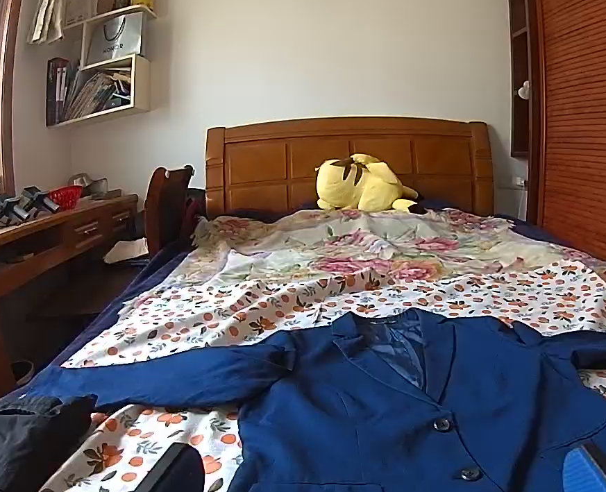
pixel 143,16 distance from lens:
1.85 metres.
pixel 337,96 depth:
2.07 metres.
farther of pixel 521,178 and pixel 307,223:
Pixel 521,178.
pixel 441,143 camera depth:
2.01 metres.
pixel 507,150 → pixel 527,469 length:
2.07 metres.
